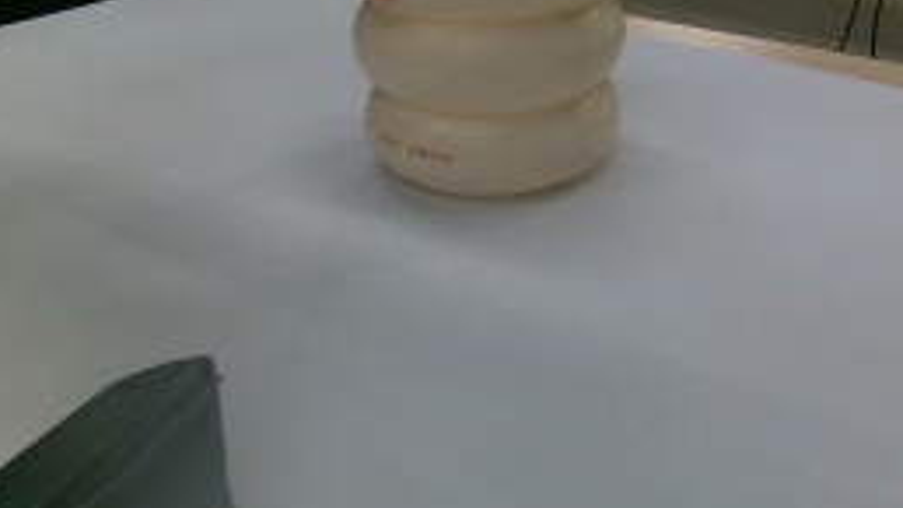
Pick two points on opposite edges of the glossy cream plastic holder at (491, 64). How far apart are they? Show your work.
Actual size ~ 9.3 cm
Edges: (358, 57), (617, 57)
Apparent size = 617 - 358 = 259 px
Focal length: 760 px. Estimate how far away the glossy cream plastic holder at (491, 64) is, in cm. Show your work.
Distance = focal length * actual size / apparent size = 760 * 9.3 / 259 = 27.3 cm
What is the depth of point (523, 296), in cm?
23.9
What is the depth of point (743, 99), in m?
0.36
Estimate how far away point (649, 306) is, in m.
0.23
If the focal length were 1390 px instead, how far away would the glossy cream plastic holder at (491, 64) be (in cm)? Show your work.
Distance = focal length * actual size / apparent size = 1390 * 9.3 / 259 = 49.9 cm
